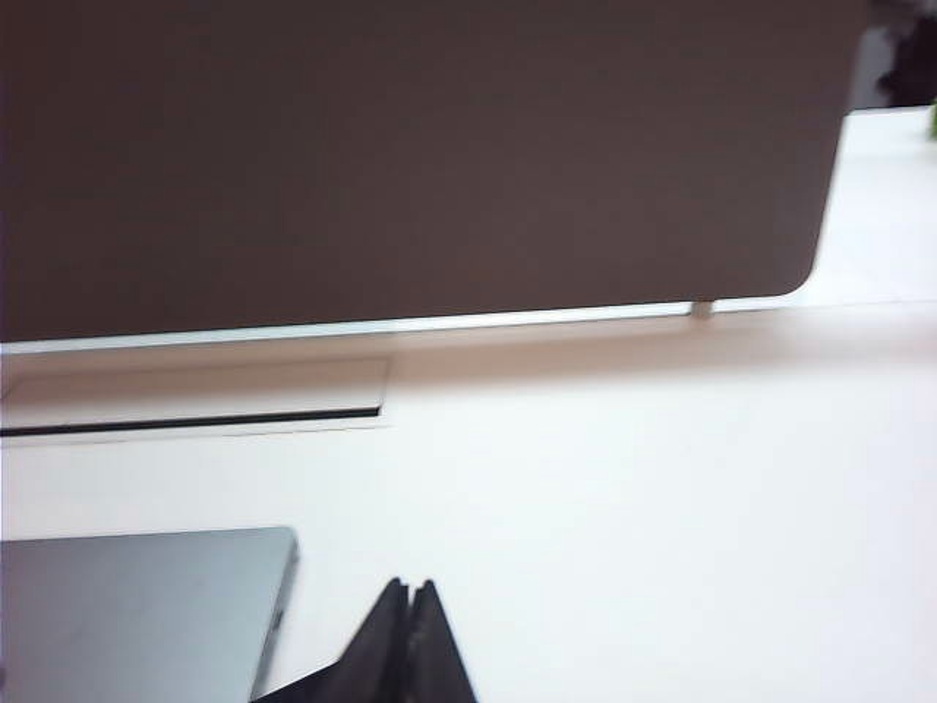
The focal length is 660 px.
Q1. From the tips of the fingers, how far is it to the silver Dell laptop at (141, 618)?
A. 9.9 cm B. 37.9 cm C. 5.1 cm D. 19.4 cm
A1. B. 37.9 cm

